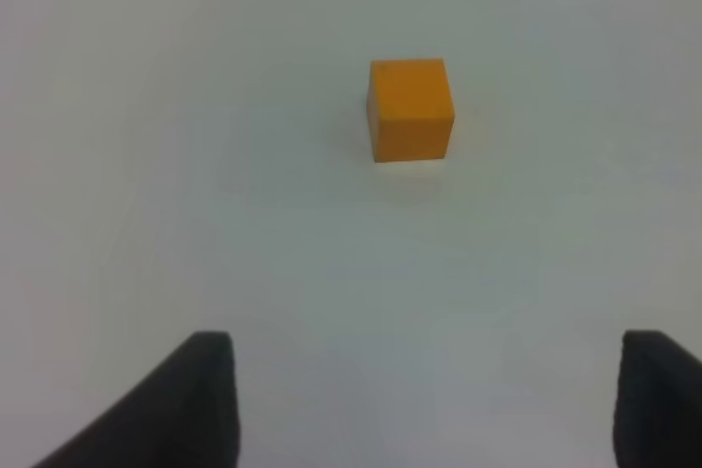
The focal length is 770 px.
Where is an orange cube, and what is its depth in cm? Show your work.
Position in the image: (411, 113)
Endpoints: (407, 60), (413, 159)
Apparent size = sqrt((413 - 407)^2 + (159 - 60)^2) = 99 px
True size ≈ 5.3 cm
Depth = focal length * true size / apparent size = 770 * 5.3 / 99 = 41.2 cm
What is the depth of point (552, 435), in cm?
34.6
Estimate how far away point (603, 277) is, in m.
0.392
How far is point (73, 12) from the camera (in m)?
0.467
